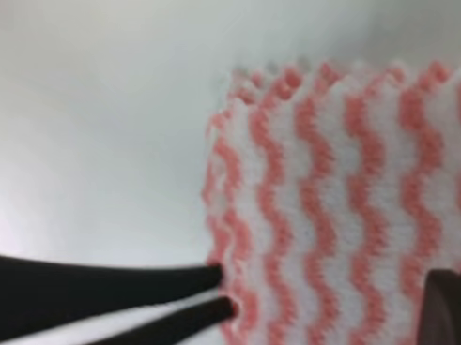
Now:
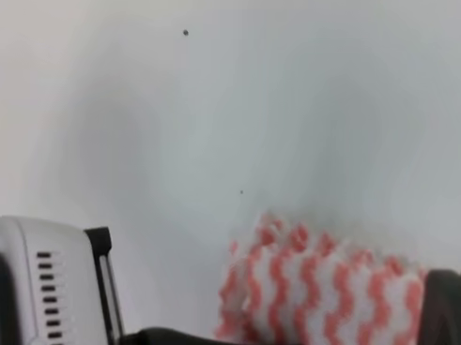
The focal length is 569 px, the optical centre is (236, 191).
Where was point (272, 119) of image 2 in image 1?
out of view
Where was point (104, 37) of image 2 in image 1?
out of view
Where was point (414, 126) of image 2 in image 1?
out of view
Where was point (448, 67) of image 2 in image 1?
out of view
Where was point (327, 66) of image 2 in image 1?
out of view
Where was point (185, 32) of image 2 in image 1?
out of view
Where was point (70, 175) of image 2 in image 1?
[8, 47]
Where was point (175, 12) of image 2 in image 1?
out of view
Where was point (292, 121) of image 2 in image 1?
out of view
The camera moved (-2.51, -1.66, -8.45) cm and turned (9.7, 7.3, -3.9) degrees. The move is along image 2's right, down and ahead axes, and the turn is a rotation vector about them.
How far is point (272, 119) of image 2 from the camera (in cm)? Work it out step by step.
Same point in image 1: out of view, so can't triangulate
Depth ≈ 25.4 cm
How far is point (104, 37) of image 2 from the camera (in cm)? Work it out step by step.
Same point in image 1: out of view, so can't triangulate
Depth ≈ 28.7 cm
